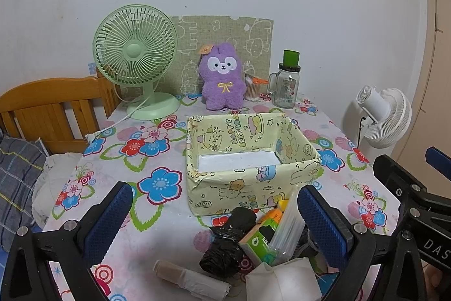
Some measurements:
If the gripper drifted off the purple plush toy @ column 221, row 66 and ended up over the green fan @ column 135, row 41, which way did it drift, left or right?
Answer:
left
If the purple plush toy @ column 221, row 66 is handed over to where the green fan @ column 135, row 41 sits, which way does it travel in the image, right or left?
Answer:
left
